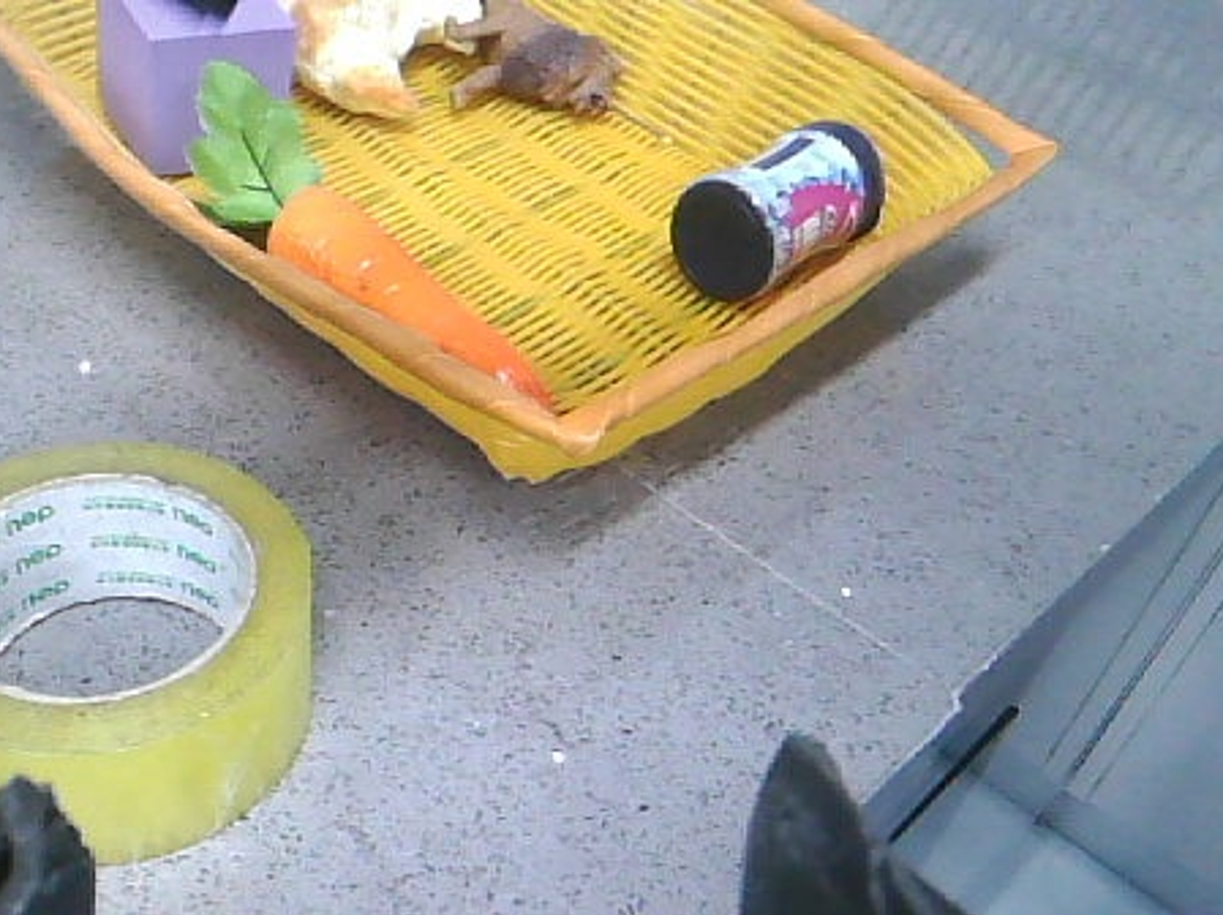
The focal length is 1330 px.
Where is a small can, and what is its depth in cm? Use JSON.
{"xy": [750, 219], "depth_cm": 48.9}
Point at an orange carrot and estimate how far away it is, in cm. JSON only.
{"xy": [320, 230], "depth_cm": 47.2}
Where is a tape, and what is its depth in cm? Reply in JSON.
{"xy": [156, 763], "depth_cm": 31.9}
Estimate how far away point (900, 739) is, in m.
0.386
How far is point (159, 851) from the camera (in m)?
0.344
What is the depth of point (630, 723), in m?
0.384
